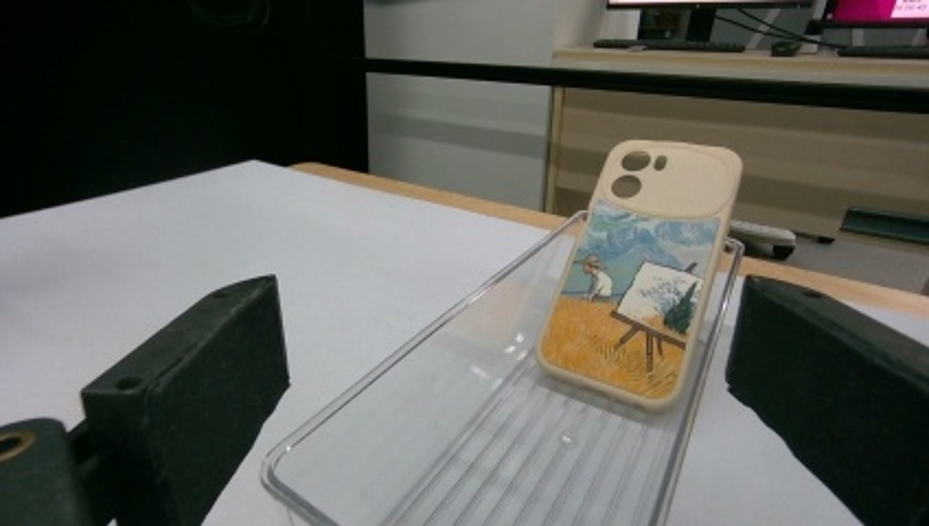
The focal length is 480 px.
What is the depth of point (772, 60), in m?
1.150
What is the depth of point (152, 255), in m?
0.418
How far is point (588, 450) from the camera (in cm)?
22.3
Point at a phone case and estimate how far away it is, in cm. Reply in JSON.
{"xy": [636, 281], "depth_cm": 26.9}
